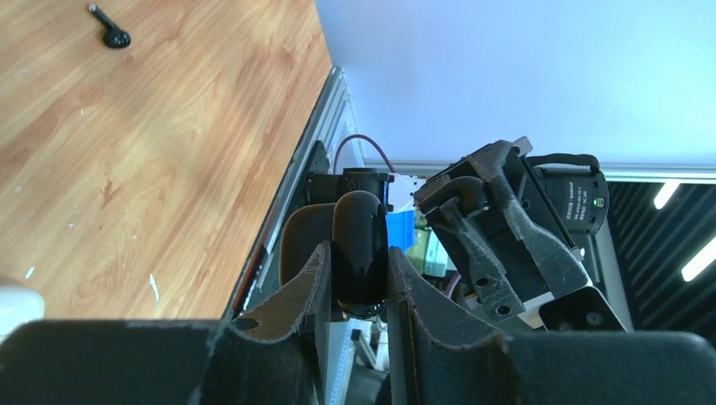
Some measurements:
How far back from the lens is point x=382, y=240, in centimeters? 14.4 centimeters
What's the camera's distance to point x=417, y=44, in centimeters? 71.1 centimeters
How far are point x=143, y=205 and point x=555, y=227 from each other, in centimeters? 32.5 centimeters
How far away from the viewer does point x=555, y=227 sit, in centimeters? 21.9 centimeters
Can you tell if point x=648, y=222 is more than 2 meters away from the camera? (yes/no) yes
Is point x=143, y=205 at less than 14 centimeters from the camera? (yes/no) no
